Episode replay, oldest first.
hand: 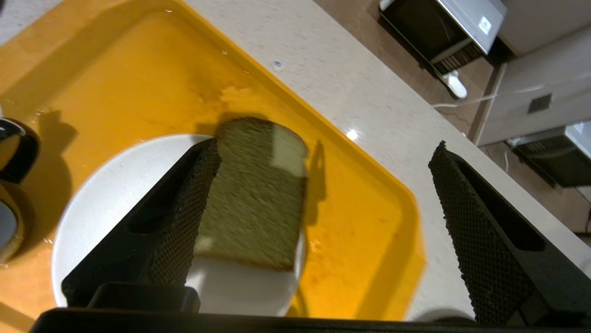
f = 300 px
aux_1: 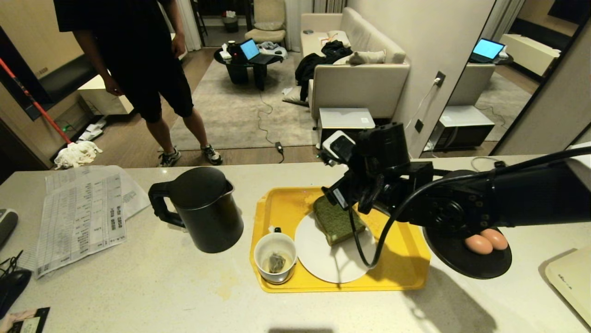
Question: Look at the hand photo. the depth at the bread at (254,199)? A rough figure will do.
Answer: 27 cm

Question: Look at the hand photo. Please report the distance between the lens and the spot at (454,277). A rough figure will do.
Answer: 39 cm

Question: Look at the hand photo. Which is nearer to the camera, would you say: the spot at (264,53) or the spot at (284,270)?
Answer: the spot at (284,270)

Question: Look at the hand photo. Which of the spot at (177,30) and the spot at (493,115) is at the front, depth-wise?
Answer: the spot at (177,30)

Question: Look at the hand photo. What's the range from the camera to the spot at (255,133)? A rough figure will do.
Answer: 27 cm

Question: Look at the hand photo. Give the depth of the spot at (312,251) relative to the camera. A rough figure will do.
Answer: 32 cm

